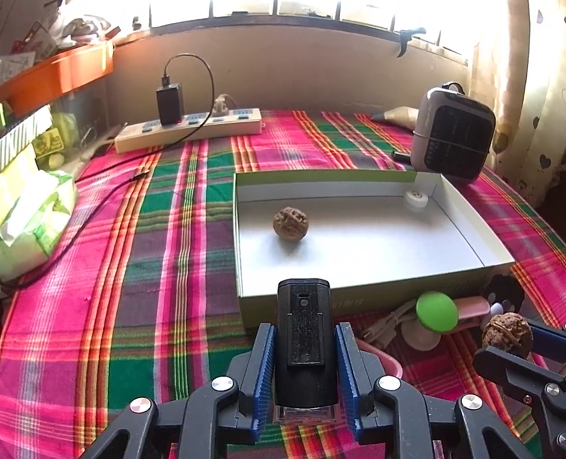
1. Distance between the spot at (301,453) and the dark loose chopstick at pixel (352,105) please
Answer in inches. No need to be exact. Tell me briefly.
I can't spot any dark loose chopstick.
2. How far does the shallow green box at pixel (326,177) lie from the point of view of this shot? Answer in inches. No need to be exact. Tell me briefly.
The shallow green box at pixel (326,177) lies at roughly 11 inches from the camera.
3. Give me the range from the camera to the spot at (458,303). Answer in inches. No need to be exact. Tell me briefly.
The depth of the spot at (458,303) is 7 inches.
